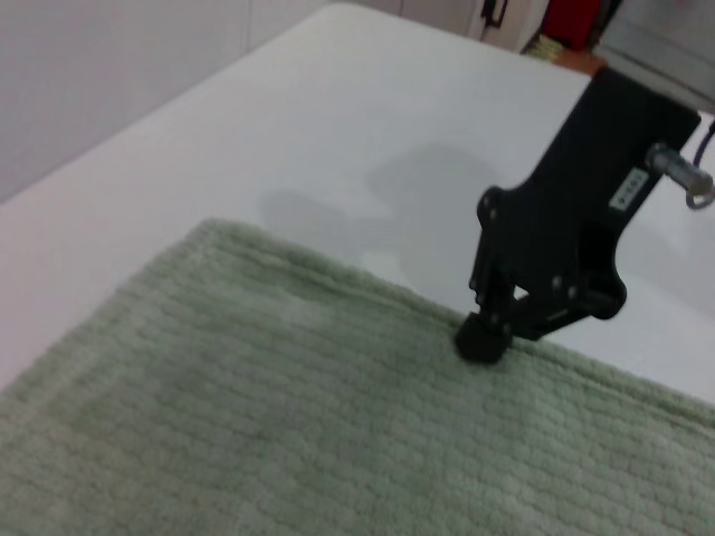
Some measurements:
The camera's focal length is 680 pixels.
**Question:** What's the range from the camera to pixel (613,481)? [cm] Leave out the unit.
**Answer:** 28.7

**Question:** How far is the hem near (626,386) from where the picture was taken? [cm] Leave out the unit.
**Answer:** 32.4

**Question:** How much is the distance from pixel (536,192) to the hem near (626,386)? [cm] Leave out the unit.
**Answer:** 11.9

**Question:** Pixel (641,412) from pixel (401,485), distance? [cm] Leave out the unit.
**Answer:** 12.4

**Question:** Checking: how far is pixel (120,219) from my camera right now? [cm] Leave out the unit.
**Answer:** 37.1

